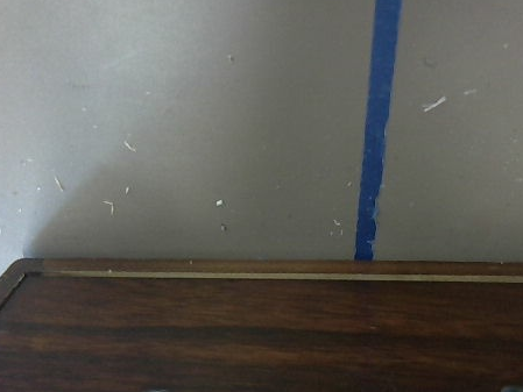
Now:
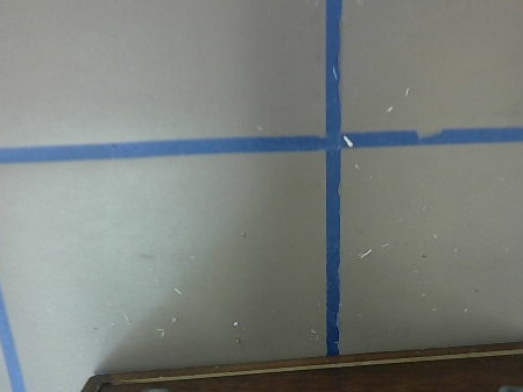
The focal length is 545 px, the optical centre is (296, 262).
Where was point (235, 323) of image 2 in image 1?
[219, 202]
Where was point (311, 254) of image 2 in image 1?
[342, 98]
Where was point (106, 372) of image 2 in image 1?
[38, 256]
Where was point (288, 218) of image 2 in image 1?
[306, 30]
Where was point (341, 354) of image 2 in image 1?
[377, 259]
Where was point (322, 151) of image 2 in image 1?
out of view
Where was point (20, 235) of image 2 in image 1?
out of view
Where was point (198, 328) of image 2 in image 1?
[163, 205]
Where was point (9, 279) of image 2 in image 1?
out of view
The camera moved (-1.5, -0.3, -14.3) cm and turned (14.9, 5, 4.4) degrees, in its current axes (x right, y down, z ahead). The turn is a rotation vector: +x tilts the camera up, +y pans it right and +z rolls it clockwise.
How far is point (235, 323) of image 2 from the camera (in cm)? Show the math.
Match in image 1: (219, 202)
Lens distortion: small
With the camera's turn undone = (219, 202) rotated by (-14.9, -5, -4.4) degrees = (170, 353)
Parallax in x = 170 - 235 = -65 px
Pixels from centre = 170 - 296 = -126 px
Depth = (focal length * move right - pixels from centre * move ahead) / parallax = (545 * (-1.5) - (-126) * (-14.3)) / (-65) = (-817.5 - 1801.8) / (-65) = -2619.3 / (-65) = 40.3 cm
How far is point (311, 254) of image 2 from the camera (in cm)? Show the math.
Match in image 1: (342, 98)
Lens distortion: small
With the camera's turn undone = (342, 98) rotated by (-14.9, -5, -4.4) degrees = (286, 244)
Parallax in x = 286 - 311 = -25 px
Pixels from centre = 286 - 296 = -10 px
Depth = (focal length * move right - pixels from centre * move ahead) / parallax = (545 * (-1.5) - (-10) * (-14.3)) / (-25) = (-817.5 - 143) / (-25) = -960.5 / (-25) = 38.4 cm
